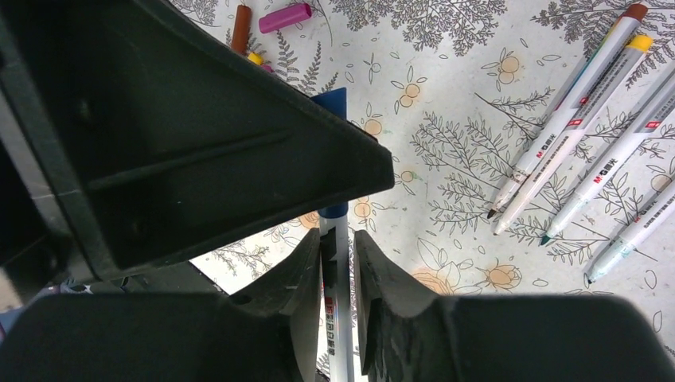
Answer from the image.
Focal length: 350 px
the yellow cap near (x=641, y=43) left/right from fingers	6 in to the right
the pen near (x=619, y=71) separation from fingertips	7 in
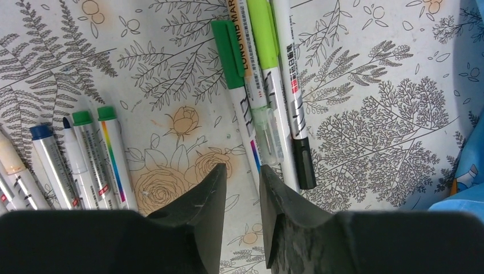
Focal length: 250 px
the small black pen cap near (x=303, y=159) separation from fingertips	2 in
